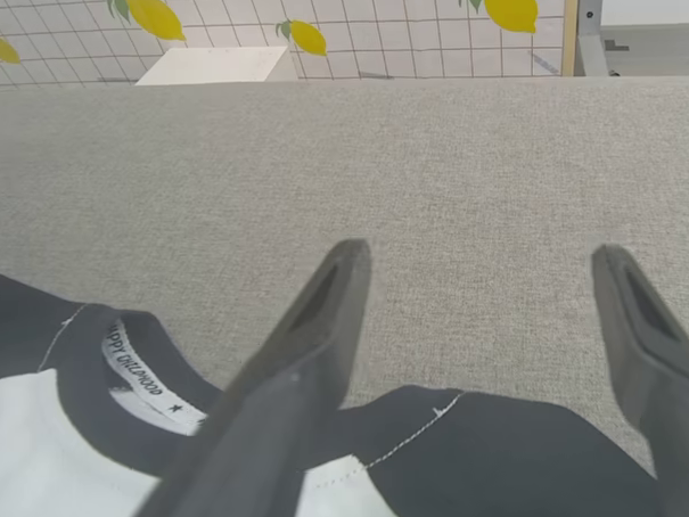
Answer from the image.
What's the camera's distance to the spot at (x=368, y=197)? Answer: Maybe 30.1 cm.
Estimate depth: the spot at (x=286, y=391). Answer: Looks like 8.2 cm.
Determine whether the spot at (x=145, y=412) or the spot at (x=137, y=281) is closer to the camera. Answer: Looks like the spot at (x=145, y=412).
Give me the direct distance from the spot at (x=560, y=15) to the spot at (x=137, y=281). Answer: Somewhere around 67.7 cm.
